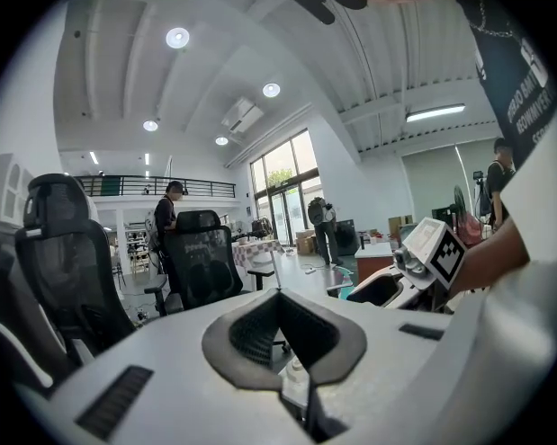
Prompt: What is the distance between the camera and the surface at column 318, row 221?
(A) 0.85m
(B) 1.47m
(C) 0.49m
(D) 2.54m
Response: D

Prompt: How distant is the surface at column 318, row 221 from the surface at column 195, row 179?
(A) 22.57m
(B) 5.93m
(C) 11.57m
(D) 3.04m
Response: B

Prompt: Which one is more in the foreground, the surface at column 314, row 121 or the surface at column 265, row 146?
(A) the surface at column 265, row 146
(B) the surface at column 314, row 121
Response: B

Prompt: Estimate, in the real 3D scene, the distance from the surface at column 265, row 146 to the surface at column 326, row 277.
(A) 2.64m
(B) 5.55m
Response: B

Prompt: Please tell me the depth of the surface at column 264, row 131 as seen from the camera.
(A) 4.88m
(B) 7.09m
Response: A

